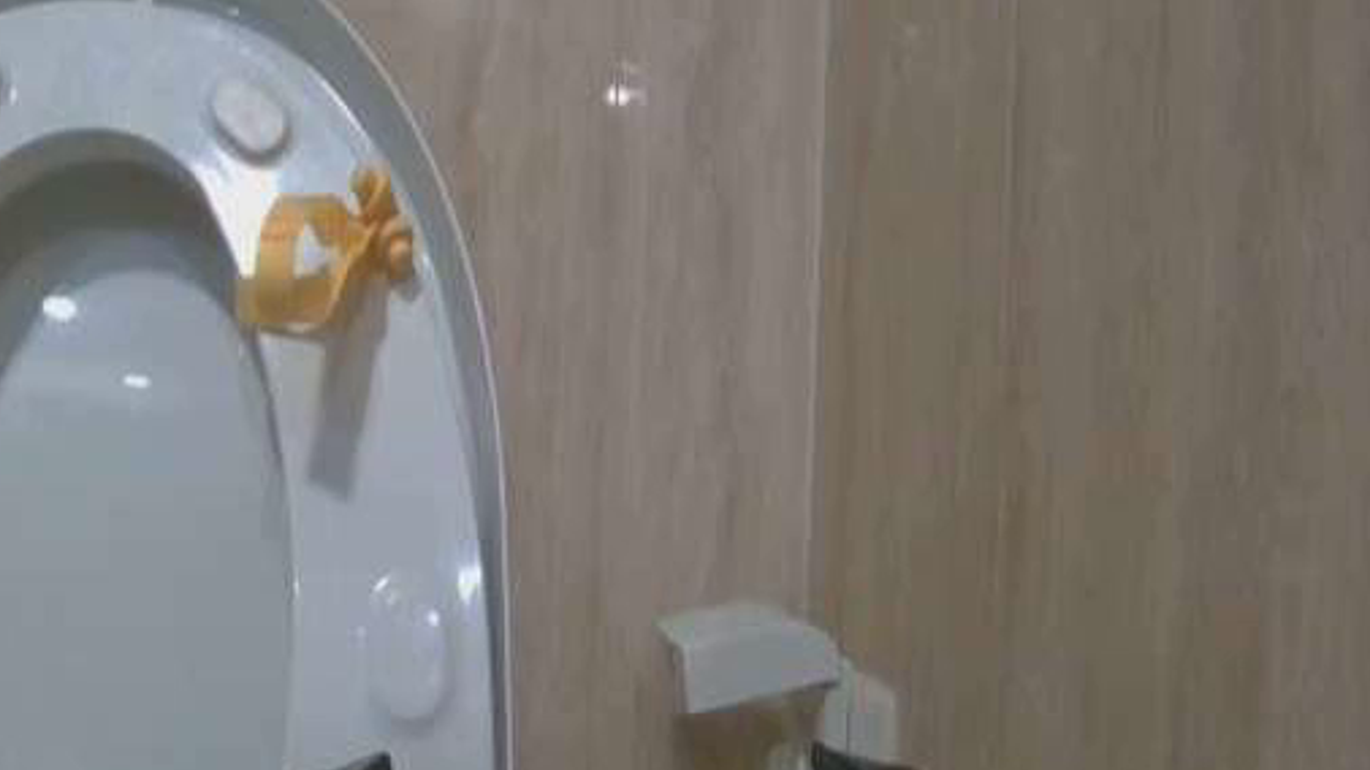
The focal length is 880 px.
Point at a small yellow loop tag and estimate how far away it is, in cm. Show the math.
Location: (367, 239)
Edges: (238, 288), (403, 219)
Size in pixels = √((403 - 238)² + (288 - 219)²) = 179 px
Actual size ≈ 7.1 cm
Depth = focal length · actual size / size in pixels = 880 · 7.1 / 179 = 34.9 cm
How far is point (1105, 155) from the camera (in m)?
0.487
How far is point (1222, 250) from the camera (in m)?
0.407
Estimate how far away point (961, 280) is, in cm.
61.6
